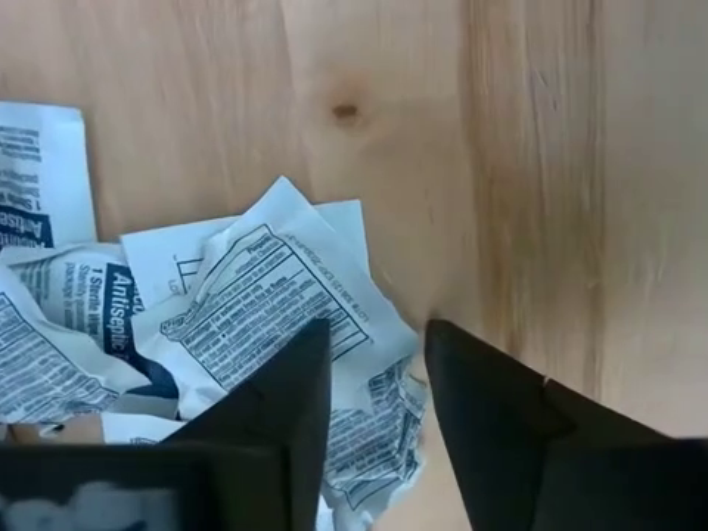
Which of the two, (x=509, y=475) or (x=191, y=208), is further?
(x=191, y=208)

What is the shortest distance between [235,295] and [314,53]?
52 millimetres

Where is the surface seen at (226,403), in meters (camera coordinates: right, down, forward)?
(-0.018, 0.019, 0.067)

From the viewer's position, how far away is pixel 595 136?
3.60 inches

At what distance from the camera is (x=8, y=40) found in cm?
9.4

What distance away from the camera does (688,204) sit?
94mm

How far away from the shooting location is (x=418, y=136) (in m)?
0.094

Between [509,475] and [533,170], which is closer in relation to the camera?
[509,475]

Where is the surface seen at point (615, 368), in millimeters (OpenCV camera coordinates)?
(59, 23, 108)

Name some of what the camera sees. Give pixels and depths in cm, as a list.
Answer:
- packet (378, 387): 10.8 cm

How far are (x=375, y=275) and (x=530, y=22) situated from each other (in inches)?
2.23

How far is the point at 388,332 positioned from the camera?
0.348ft

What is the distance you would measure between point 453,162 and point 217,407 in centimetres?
6.3

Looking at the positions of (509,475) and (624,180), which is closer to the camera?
(509,475)

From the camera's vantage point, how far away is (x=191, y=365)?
10.2 cm

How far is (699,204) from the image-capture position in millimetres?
94

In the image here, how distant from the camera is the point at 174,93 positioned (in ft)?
0.311

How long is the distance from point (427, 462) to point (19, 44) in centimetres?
13.1
